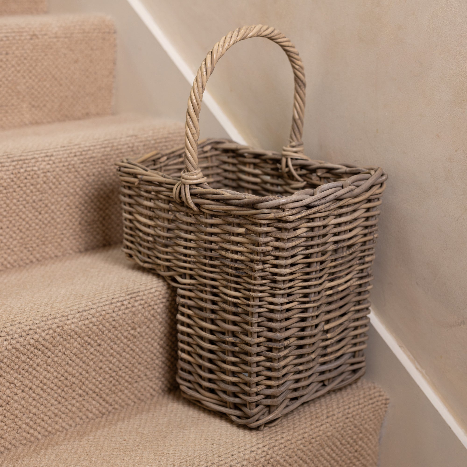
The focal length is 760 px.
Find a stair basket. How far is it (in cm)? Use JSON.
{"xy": [257, 257], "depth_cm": 109.8}
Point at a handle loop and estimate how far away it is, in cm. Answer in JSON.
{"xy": [197, 98], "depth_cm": 113.1}
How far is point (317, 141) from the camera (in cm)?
138.6
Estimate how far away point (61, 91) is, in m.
1.60
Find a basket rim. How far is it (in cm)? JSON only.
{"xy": [256, 201], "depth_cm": 107.1}
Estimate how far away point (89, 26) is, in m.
1.63
